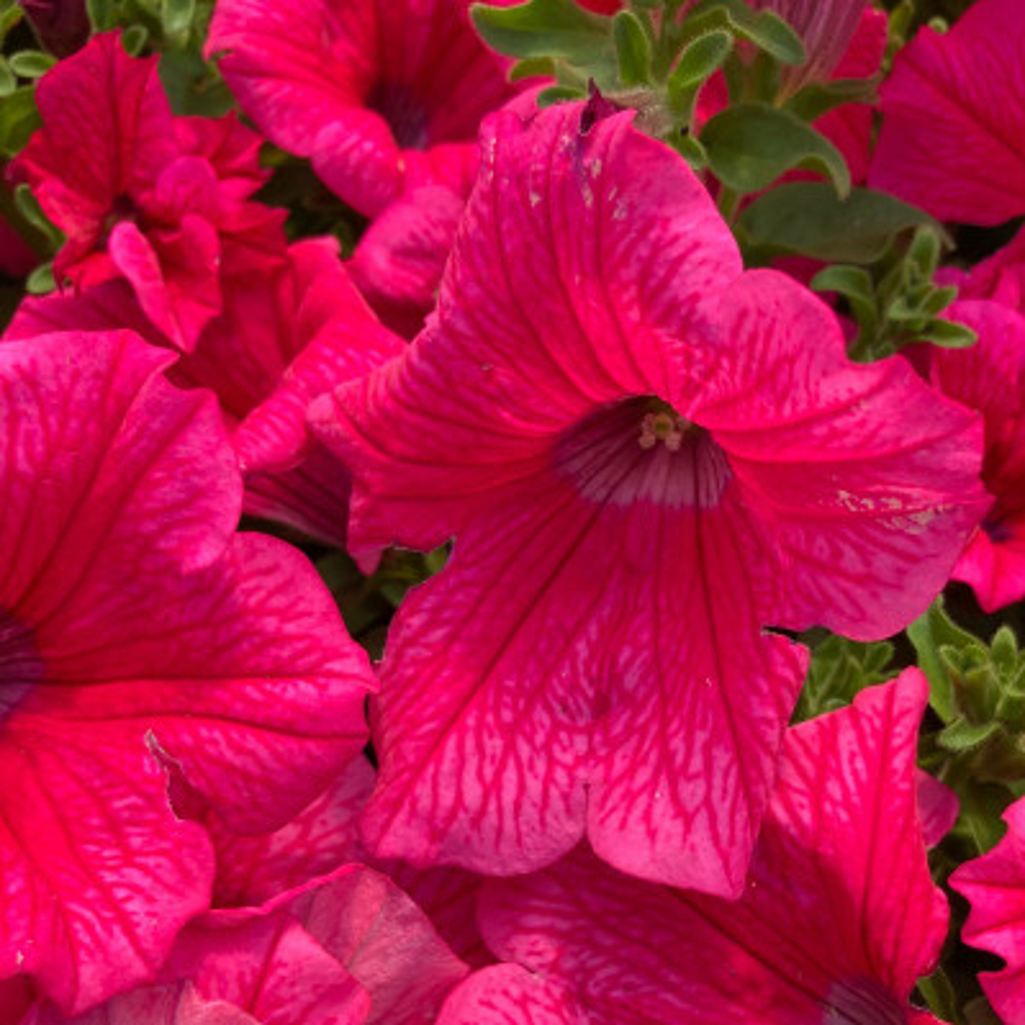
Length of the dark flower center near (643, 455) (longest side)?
0.018m

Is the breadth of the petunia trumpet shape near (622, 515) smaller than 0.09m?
yep

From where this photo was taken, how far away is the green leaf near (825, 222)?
0.282m

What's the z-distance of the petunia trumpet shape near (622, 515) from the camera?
0.267m

